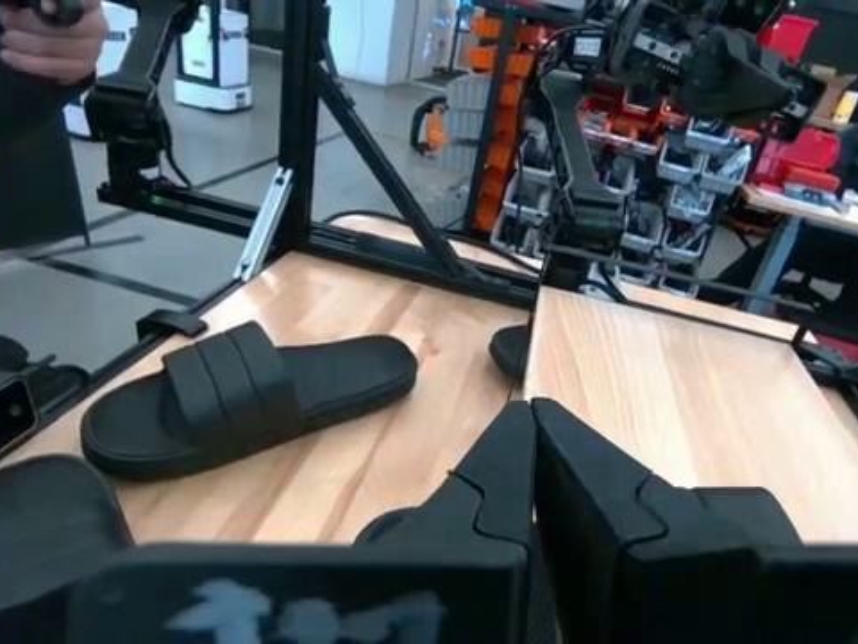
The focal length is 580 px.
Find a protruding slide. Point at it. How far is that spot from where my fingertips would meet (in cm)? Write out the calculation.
Where the fingertips would meet: at (528, 423), depth ≈ 10.9 cm
Protruding slide: at (242, 394), depth ≈ 40.7 cm
Forward = object depth - fingertip depth = 40.7 - 10.9 = 29.8 cm
Right of the fingertips ≈ -17.4 cm
Down from the fingertips ≈ 3.0 cm
Distance = √(forward² + right² + down²) = √(29.8² + (-17.4)² + 3.0²) = 34.6 cm
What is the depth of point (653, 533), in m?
0.058
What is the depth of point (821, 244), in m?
2.235
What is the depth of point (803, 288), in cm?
235.6
